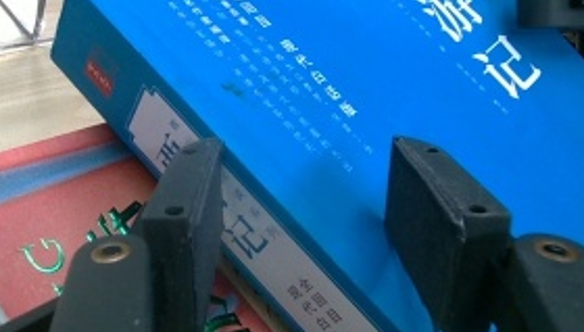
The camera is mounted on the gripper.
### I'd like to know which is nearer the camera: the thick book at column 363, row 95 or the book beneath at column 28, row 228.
The book beneath is in front.

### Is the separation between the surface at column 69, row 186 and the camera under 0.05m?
no

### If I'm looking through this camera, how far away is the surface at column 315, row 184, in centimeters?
Estimated at 9.9cm.

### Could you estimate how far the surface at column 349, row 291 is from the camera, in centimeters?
It's about 9.3cm away.

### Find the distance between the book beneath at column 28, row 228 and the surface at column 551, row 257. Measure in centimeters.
Straight line: 11.2cm.

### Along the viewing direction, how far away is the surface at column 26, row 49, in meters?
Looks like 0.212m.

